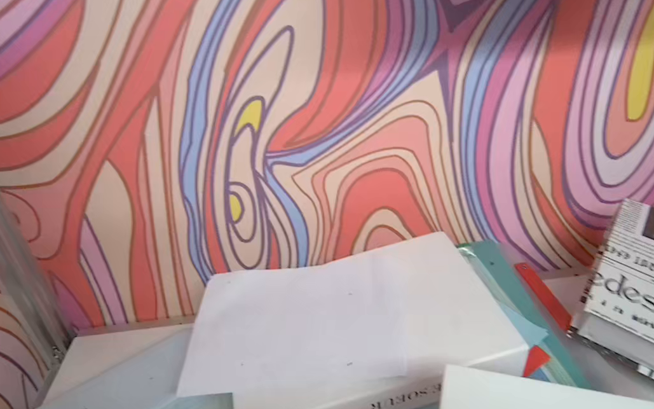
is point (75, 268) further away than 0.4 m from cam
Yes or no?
Yes
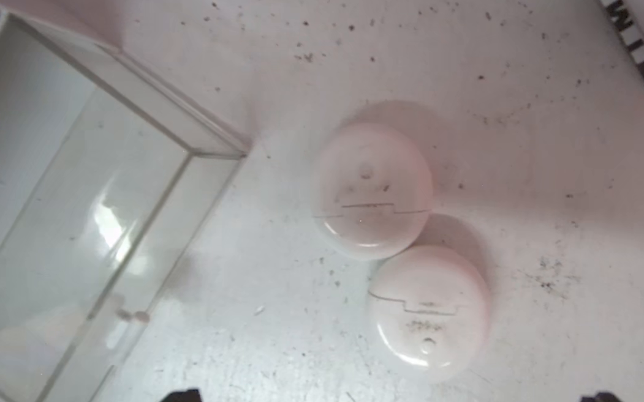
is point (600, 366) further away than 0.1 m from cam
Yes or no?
Yes
